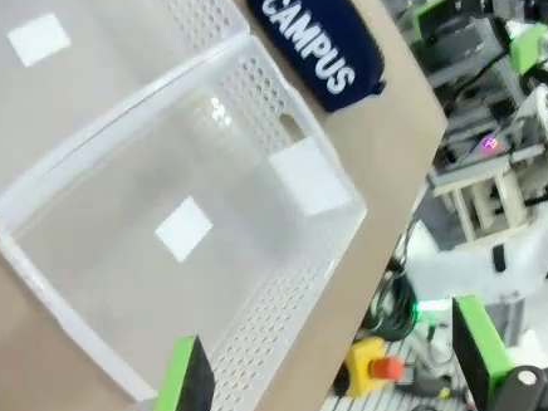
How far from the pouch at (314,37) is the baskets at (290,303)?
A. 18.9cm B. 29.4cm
B.
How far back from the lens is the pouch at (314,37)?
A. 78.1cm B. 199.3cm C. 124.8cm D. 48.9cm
D.
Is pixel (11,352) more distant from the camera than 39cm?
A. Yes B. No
B.
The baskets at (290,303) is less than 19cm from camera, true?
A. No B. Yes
A.
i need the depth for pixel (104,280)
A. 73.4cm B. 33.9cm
B.
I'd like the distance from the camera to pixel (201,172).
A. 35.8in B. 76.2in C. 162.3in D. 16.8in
D.
